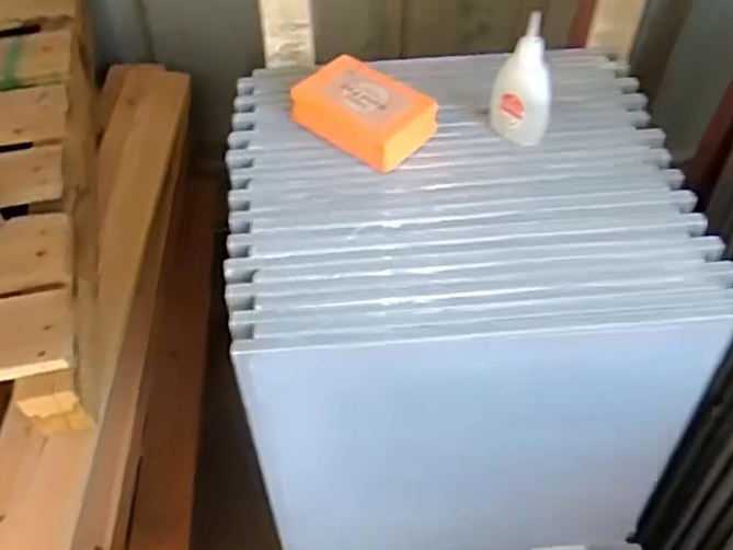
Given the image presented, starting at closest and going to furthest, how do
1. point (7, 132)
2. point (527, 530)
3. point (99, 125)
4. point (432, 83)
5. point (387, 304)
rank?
point (387, 304) → point (432, 83) → point (527, 530) → point (7, 132) → point (99, 125)

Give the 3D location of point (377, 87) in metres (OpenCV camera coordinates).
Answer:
(0.008, -0.138, 0.507)

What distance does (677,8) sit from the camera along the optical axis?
3.440 ft

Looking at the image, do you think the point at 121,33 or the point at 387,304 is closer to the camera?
the point at 387,304

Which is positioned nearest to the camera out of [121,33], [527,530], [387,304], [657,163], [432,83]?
[387,304]

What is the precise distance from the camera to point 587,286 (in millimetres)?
437

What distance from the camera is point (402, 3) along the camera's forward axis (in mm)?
1050

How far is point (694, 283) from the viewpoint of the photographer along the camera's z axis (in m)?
0.43

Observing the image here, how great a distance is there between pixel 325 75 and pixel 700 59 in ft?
2.92

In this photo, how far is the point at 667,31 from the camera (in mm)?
1072

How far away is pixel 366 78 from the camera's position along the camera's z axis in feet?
1.69

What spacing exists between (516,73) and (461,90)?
94 mm

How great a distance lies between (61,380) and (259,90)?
0.997ft

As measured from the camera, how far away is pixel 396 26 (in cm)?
108.5

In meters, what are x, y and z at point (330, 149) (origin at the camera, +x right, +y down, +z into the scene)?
(-0.027, -0.094, 0.515)

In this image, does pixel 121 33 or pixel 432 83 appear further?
pixel 121 33

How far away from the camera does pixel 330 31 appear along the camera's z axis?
43.25 inches

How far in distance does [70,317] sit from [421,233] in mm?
354

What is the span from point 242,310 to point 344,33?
0.79 metres

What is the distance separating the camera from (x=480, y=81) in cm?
56.8

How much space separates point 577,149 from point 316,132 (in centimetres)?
19.4

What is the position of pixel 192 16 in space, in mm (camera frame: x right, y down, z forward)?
(-281, -416, 1114)

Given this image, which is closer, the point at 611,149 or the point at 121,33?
the point at 611,149
